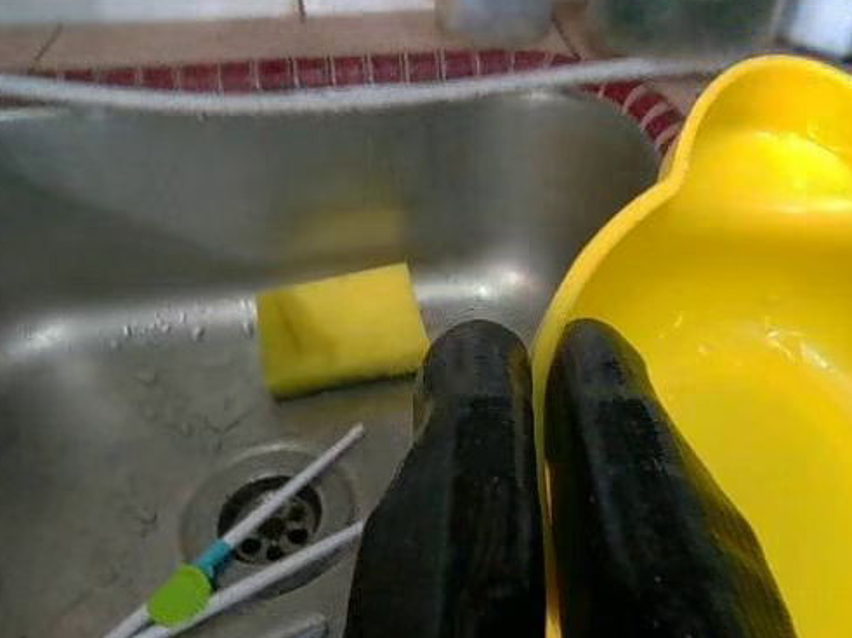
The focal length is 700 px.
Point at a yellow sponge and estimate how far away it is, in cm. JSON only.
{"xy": [344, 328], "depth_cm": 38.9}
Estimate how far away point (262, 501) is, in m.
0.345
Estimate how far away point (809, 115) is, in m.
0.138
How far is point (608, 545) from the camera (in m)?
0.062
